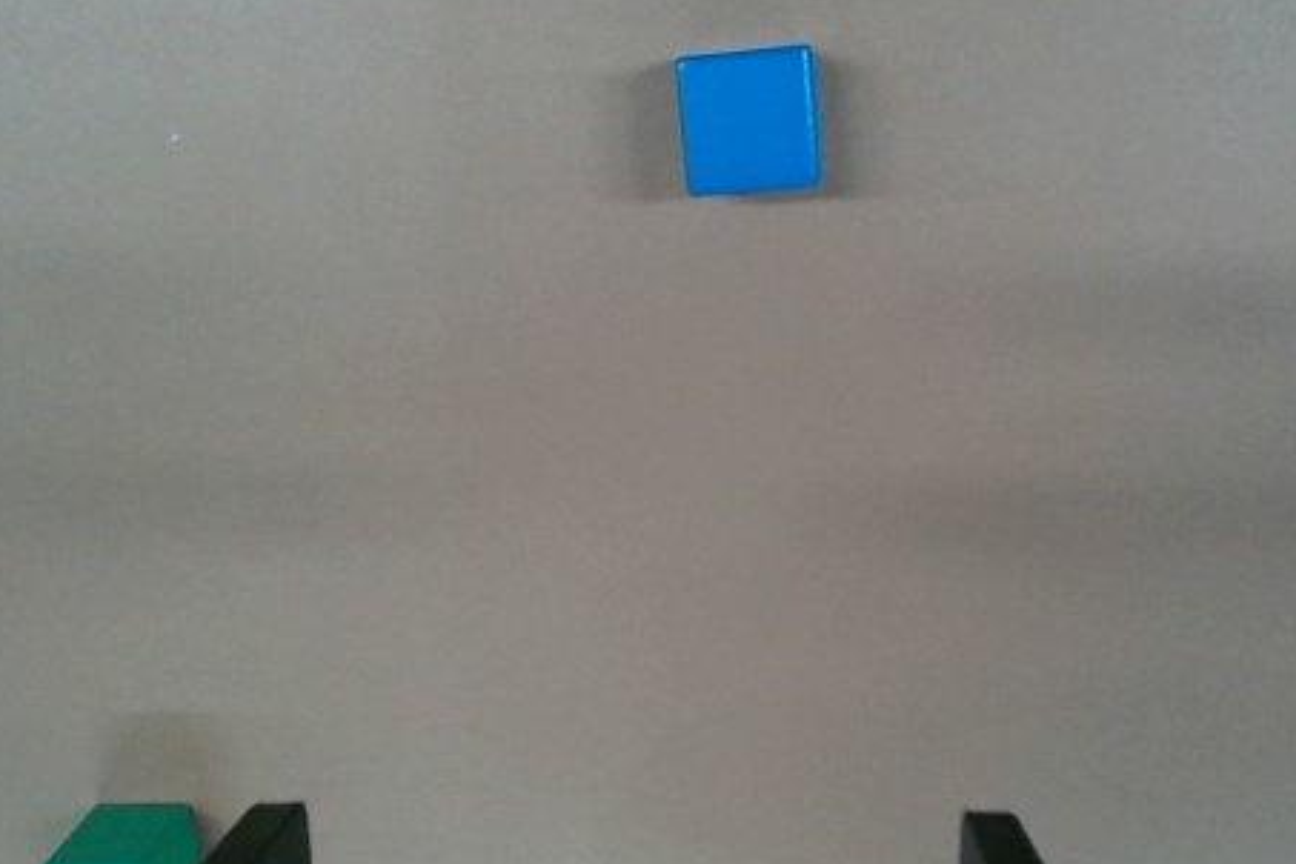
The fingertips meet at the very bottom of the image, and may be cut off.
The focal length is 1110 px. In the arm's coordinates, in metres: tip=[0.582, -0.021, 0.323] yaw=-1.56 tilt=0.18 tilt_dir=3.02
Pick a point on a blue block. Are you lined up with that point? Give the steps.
Blue block: pixel (742, 121)
Spot straight below the gripper: (703, 358)
Offset right in the picture ≈ 0.017 m
Offset up in the picture ≈ 0.099 m
Picture right, in the arm's axes = (cos(yaw), sin(yaw)) = (cos(-1.56), sin(-1.56)) = (0.011, -1.000)
Picture up, in the arm's axes = (-sin(yaw), cos(yaw)) = (1.000, 0.011)
Move = offset right × picture right + offset up × picture up = 0.017 × (0.011, -1.000) + 0.099 × (1.000, 0.011) = (0.099, -0.016) m
New position = tip + move = (0.582, -0.021) + (0.099, -0.016) = (0.681, -0.037) m
Distance to move = √(0.099² + (-0.016)²) = 0.100 m
Lined up (within 0.02 m)? 0.100 ≥ 0.02, so no
